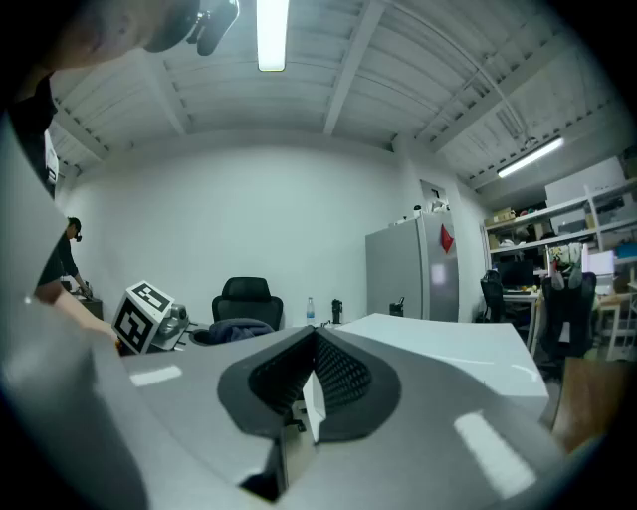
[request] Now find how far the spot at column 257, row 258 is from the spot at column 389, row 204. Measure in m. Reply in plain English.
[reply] Taking depth into account, the spot at column 389, row 204 and the spot at column 257, row 258 are 1.44 metres apart.
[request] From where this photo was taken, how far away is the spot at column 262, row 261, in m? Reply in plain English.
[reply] The spot at column 262, row 261 sits 1.18 metres from the camera.
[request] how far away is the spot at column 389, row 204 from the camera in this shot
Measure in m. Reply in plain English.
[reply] As far as I can tell, the spot at column 389, row 204 is 1.50 metres from the camera.
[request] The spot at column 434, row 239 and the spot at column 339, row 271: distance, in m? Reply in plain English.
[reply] Taking depth into account, the spot at column 434, row 239 and the spot at column 339, row 271 are 0.77 metres apart.
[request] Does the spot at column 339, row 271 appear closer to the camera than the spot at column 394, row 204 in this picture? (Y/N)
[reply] Y
